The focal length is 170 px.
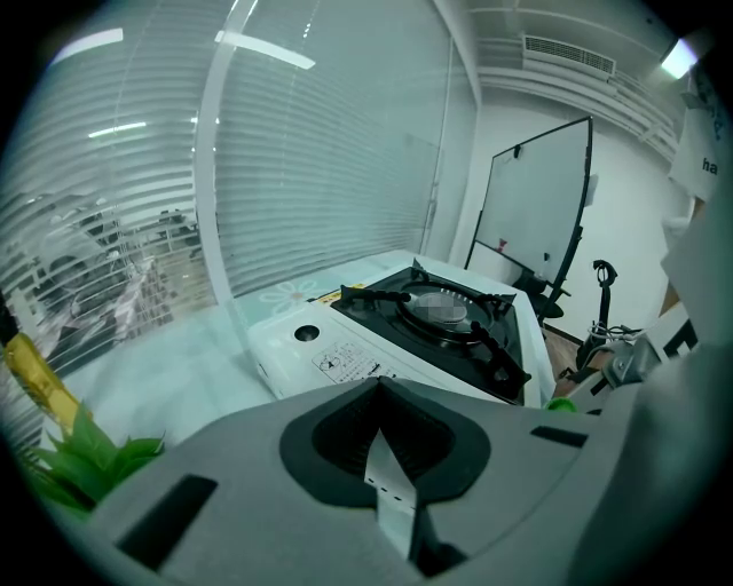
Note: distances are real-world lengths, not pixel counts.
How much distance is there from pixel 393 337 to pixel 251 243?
37.1 centimetres

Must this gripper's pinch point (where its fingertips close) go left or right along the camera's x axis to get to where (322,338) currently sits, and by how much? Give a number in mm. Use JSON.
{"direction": "left", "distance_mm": 52}

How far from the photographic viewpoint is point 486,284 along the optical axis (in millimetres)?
534

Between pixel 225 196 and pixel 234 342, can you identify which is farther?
pixel 225 196

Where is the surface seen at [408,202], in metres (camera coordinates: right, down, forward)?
(0.182, -0.449, 0.791)

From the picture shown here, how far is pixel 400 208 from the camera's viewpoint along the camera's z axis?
0.762m

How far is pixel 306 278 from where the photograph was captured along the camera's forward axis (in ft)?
1.443

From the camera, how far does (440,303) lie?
0.781ft

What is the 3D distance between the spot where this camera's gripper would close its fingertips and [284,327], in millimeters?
104

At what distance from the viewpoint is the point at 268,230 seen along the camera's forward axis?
35.7cm

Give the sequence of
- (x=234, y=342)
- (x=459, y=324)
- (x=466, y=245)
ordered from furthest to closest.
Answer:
(x=466, y=245) → (x=234, y=342) → (x=459, y=324)

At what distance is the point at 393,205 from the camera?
70.9cm

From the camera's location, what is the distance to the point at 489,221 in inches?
54.39

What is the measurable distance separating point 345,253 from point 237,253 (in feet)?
1.140

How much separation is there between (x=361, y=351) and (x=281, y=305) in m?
0.253

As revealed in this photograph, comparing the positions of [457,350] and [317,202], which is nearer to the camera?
[457,350]

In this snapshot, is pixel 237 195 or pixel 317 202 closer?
pixel 237 195

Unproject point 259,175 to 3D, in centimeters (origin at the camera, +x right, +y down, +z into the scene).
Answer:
(-23.7, -24.7, 28.6)

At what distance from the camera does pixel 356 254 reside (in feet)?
2.128

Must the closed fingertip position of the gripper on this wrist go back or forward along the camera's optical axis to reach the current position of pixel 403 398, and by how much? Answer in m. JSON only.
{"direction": "back", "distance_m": 0.032}

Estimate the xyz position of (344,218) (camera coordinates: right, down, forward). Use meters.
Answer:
(-0.088, -0.240, 0.527)

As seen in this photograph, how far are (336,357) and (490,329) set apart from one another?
0.587ft

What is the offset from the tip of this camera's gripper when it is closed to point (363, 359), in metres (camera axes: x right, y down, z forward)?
(-0.014, 0.001, 0.022)

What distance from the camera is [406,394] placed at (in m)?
0.083

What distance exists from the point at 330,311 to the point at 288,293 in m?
0.228

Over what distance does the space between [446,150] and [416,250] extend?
727mm

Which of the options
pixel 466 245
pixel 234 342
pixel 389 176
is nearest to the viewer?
pixel 234 342
